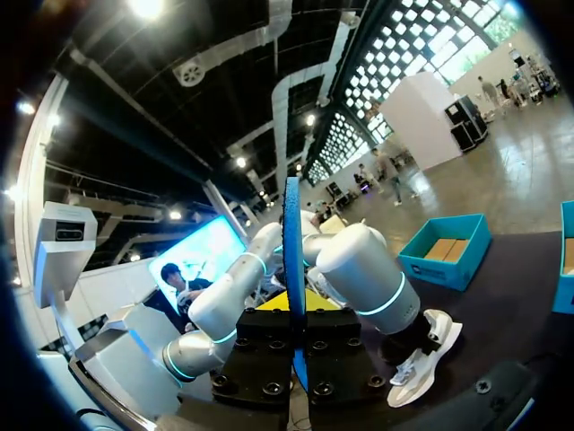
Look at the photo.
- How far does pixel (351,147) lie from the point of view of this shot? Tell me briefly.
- Maybe 24.9 ft.
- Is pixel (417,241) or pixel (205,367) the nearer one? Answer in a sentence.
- The closer one is pixel (205,367).
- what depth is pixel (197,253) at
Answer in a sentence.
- That's 5.6 ft.
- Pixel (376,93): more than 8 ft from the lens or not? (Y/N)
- Y
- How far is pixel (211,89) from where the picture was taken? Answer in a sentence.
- The camera is 13.8 ft from pixel (211,89).
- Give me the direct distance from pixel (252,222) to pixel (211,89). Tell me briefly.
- About 17.9 ft apart.
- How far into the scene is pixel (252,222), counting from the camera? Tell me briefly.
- Estimated at 25.7 ft.
